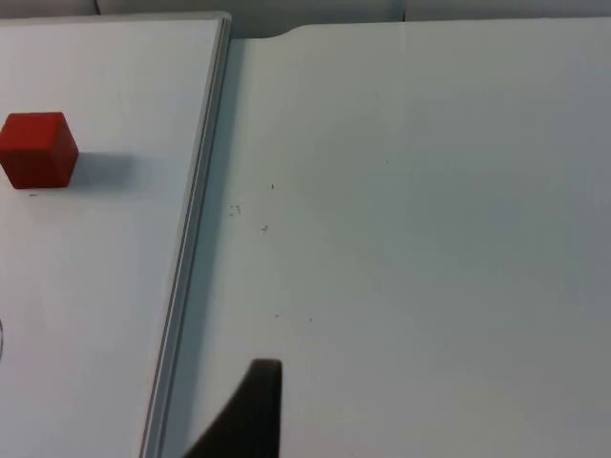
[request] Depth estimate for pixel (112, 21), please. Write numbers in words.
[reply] Thirty inches
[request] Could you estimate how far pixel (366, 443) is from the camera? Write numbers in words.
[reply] Fifteen inches
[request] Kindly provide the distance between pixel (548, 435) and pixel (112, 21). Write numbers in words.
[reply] Twenty-seven inches
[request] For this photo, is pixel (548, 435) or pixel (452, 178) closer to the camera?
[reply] Pixel (548, 435)
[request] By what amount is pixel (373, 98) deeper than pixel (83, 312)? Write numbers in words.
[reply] Seven inches
